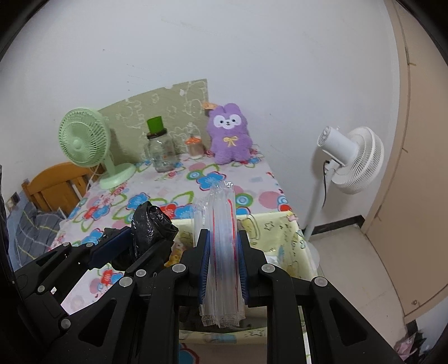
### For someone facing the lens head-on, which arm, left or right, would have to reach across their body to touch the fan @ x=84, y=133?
left

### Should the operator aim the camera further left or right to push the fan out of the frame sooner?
right

